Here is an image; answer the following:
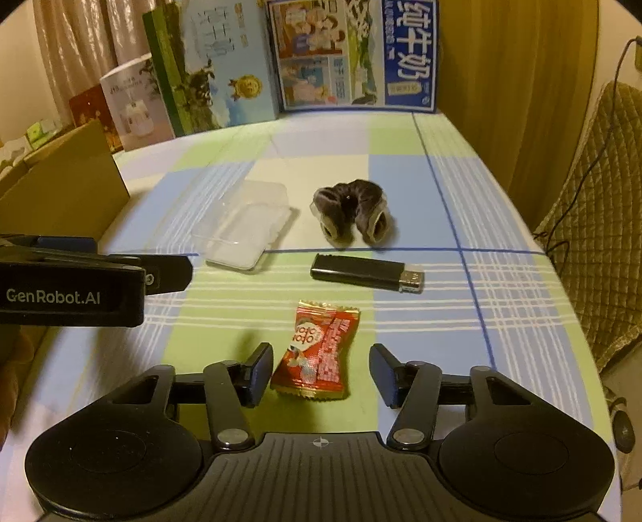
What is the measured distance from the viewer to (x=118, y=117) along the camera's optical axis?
0.44 metres

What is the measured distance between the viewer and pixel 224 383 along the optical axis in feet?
0.27

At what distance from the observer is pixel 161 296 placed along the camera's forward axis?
0.23 metres

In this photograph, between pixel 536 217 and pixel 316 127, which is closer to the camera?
pixel 316 127

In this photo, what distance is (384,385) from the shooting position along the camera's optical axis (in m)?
0.11

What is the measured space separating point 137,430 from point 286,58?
0.55 metres

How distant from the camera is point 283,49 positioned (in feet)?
1.33

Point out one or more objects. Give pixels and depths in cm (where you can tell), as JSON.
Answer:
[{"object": "black lighter", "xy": [363, 273], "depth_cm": 21.7}, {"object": "red candy wrapper", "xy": [317, 355], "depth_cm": 16.6}, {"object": "dark scrunchie", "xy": [351, 215], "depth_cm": 23.7}, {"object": "clear plastic box", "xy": [244, 227]}, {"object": "checked tablecloth", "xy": [401, 137], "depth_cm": 38.9}]

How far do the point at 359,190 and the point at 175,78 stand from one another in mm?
432

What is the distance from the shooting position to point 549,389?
14.4 cm

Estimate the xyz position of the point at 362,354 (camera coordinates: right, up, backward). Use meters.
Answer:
(0.027, -0.047, -0.182)

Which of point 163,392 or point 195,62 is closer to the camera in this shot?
point 163,392

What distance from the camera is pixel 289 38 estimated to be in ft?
1.27

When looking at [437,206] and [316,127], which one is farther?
[316,127]

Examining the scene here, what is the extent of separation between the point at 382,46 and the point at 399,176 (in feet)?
0.91

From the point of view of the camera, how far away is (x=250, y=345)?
19.3 cm

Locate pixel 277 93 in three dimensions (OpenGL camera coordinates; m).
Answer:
(-0.074, 0.330, -0.460)

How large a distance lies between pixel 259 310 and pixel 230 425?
152 millimetres
